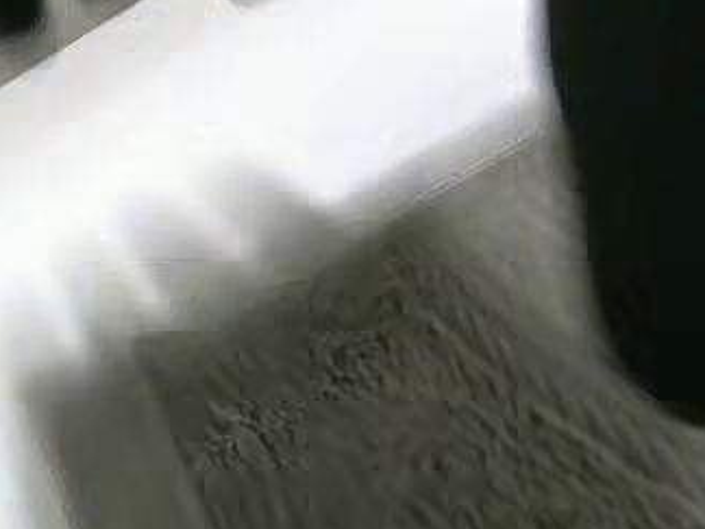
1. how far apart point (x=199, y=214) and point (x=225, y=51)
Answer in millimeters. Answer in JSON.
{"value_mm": 141}
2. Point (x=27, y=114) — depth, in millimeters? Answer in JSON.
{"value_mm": 434}
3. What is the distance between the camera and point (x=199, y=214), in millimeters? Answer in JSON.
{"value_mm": 261}
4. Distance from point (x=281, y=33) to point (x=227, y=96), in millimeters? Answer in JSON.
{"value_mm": 49}
